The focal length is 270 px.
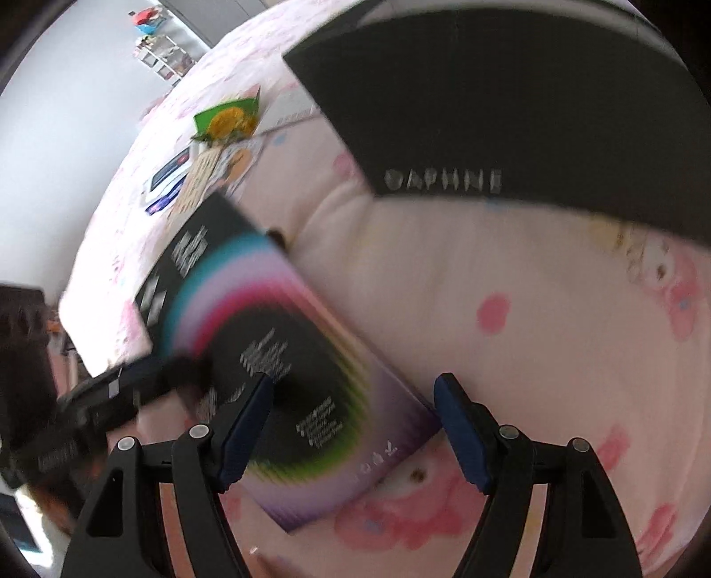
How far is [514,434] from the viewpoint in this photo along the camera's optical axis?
68 mm

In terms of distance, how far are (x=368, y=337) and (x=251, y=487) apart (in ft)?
0.34

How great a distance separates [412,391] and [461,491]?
54 millimetres

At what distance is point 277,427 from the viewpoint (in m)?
0.12

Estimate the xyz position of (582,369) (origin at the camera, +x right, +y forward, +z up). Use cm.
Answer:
(10.3, 8.8, -2.9)

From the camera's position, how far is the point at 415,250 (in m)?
0.14

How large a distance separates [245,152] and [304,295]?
0.20 m

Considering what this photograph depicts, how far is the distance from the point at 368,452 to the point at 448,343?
2.37 inches

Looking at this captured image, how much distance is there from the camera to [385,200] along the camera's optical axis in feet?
0.54

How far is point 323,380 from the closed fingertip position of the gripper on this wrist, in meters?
0.02

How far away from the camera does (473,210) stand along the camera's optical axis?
0.454 feet

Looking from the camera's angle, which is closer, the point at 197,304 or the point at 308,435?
the point at 308,435

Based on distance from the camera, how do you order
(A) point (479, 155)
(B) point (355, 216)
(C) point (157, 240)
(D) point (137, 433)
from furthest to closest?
(C) point (157, 240)
(D) point (137, 433)
(B) point (355, 216)
(A) point (479, 155)

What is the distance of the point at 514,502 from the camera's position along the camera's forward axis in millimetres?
42

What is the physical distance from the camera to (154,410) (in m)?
0.18

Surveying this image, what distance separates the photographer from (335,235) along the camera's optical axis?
0.16 meters

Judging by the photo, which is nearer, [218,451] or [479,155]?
[218,451]

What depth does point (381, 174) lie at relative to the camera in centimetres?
15.3

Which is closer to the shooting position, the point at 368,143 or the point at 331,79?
the point at 331,79

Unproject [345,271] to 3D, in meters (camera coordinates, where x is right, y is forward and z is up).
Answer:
(-0.003, 0.152, 0.018)

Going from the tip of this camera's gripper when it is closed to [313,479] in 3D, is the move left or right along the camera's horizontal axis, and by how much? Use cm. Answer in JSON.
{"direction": "left", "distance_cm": 1.9}

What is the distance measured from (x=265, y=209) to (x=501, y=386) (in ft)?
0.64

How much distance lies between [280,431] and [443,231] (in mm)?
132

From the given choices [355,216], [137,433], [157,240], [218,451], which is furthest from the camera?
[157,240]

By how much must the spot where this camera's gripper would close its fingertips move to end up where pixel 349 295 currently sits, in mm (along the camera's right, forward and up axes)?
(-2, 16, 41)

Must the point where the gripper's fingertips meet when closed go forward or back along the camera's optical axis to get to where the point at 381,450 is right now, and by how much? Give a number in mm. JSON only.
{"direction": "back", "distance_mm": 24}

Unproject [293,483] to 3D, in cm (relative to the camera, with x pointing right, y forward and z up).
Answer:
(-2.9, 11.0, -8.7)
